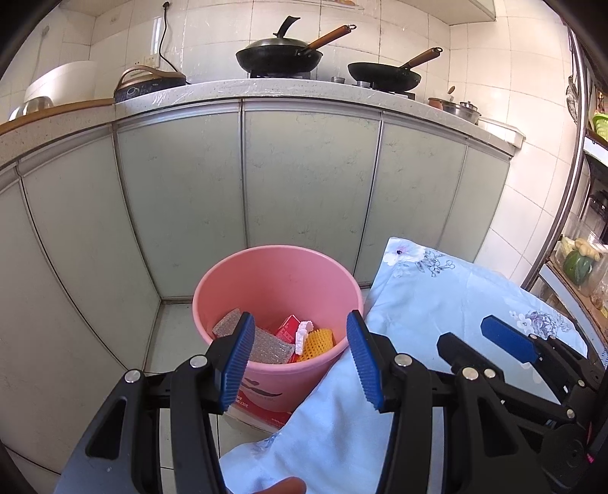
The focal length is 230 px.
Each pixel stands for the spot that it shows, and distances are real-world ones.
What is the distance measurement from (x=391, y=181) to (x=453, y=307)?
1.707ft

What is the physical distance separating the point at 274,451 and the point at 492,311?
0.385 m

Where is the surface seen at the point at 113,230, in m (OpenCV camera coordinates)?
(-0.527, -0.075, 0.495)

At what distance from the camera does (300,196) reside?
0.683m

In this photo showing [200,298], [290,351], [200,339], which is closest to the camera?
[200,298]

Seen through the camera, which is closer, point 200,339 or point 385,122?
point 385,122

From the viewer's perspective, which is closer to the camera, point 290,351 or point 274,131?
point 290,351

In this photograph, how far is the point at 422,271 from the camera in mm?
368

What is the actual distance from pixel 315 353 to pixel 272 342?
7.3 cm

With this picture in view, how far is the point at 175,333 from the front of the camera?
2.414 ft

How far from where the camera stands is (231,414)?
0.382m

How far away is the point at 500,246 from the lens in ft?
2.874

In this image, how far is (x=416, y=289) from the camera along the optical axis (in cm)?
33.4

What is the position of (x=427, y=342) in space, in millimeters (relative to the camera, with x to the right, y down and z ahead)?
(161, 108, 256)

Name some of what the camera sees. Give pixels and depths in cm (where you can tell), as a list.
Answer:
- red carton (291, 327)
- round pink plastic bin (277, 293): 43.0 cm
- yellow foam net (317, 340)
- bubble-wrap sheet (262, 342): 36.1 cm

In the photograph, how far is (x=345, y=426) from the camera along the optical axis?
0.563 feet

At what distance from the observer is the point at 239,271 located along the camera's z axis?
375mm

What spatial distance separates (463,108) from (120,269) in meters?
1.360
